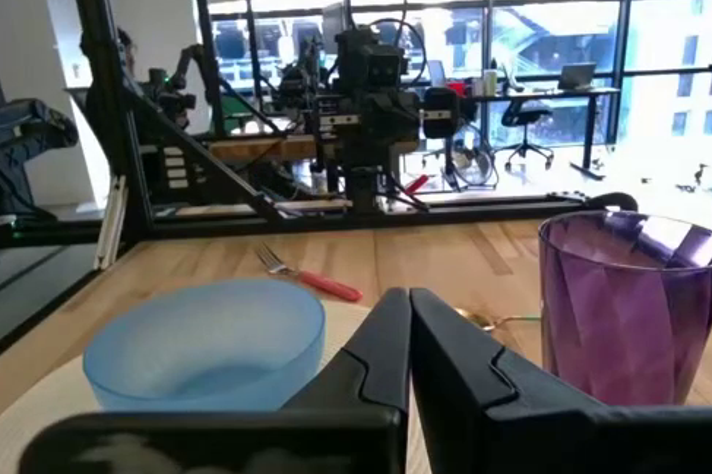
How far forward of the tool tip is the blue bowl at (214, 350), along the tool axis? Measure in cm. Around 25.9 cm
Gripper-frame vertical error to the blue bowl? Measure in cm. Down by 18.8 cm
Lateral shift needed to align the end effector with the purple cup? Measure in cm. Right by 10.4 cm
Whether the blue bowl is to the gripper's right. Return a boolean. False
